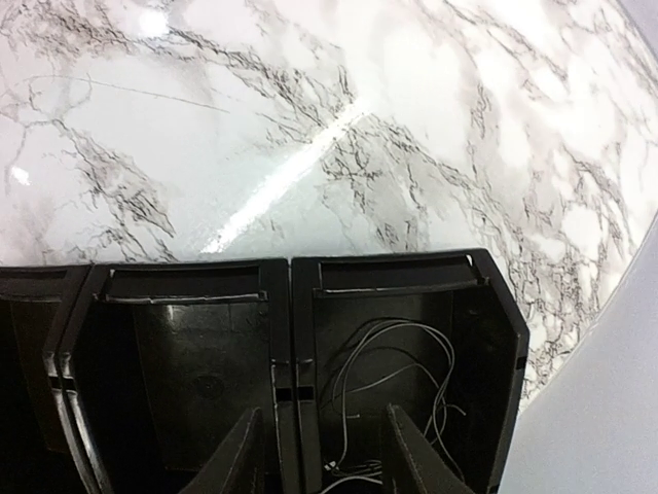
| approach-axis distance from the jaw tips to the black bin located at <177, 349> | 10.5 cm |
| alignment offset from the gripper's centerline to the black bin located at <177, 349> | left 9.7 cm and down 7.2 cm |
